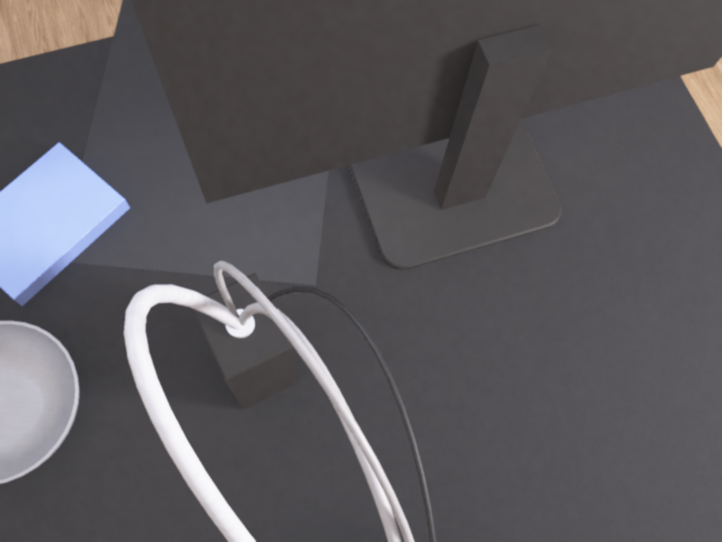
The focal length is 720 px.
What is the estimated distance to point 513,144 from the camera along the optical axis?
33.89 inches

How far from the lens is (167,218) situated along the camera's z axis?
0.821 metres

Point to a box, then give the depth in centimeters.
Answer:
[50, 220], 78.8 centimeters

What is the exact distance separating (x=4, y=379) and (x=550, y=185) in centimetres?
63.5

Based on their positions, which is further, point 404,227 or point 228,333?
point 404,227

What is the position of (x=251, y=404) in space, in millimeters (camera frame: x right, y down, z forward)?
(-113, 137, 742)

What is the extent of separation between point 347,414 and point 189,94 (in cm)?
26.5

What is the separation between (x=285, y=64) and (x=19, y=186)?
42.3 centimetres

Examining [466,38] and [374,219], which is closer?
[466,38]

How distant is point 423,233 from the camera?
0.816 m

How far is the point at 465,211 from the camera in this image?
0.828m

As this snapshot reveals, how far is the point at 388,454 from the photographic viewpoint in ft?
2.426

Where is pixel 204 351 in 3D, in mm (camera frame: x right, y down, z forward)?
(-167, 86, 769)

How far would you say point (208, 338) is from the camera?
0.622 meters

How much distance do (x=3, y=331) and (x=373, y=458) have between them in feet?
1.579

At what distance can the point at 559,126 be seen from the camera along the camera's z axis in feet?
2.901

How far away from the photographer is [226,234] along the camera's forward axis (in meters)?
0.816

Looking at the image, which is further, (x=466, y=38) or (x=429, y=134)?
(x=429, y=134)
